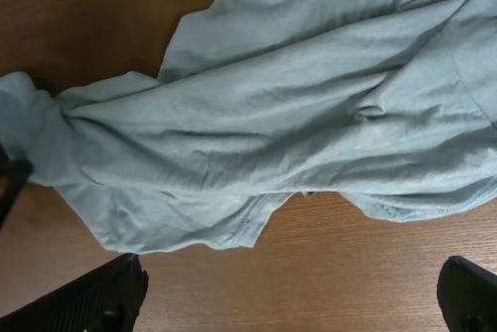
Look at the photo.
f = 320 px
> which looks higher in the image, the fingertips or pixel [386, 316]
The fingertips.
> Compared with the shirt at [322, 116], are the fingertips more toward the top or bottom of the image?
Bottom.
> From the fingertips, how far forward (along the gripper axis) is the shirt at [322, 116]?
21.3 cm.
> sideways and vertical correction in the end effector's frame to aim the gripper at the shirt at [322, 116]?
2.8 cm to the right, 2.0 cm down.
